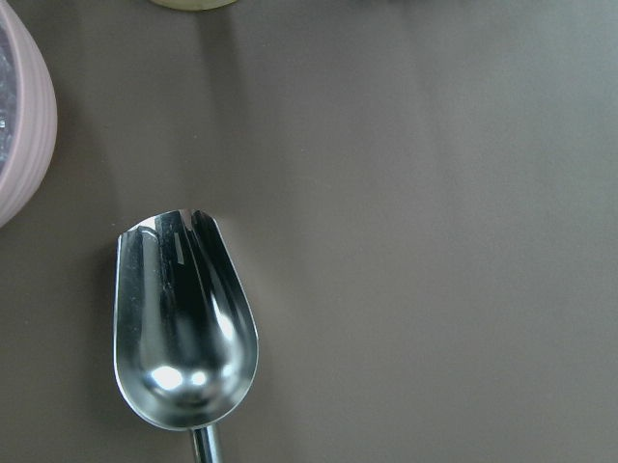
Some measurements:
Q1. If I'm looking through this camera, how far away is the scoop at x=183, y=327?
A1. 0.315 meters

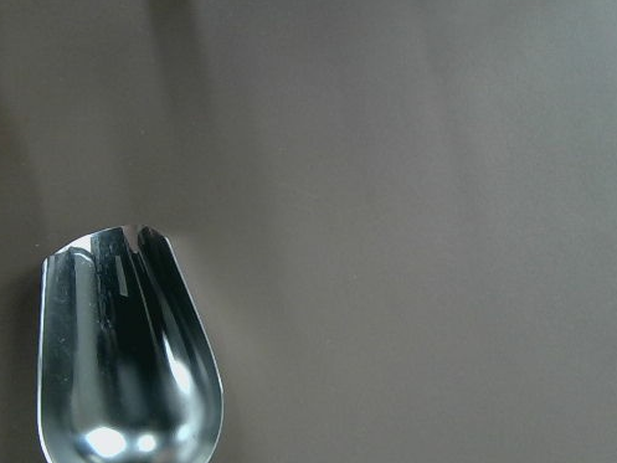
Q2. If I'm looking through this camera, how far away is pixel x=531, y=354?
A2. 0.337 meters

